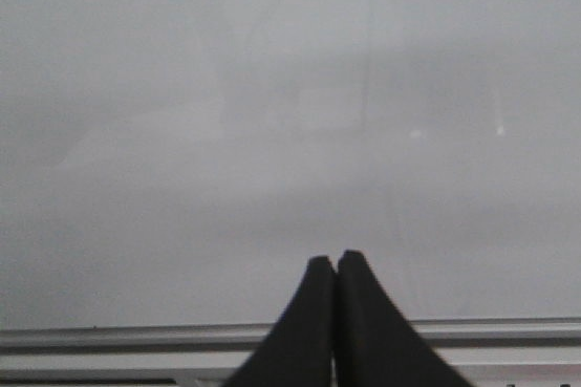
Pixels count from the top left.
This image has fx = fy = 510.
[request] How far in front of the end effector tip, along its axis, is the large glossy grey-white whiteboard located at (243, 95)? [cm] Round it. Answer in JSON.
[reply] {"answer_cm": 14}
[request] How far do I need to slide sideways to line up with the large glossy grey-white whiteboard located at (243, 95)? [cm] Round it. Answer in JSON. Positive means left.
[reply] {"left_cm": 4}
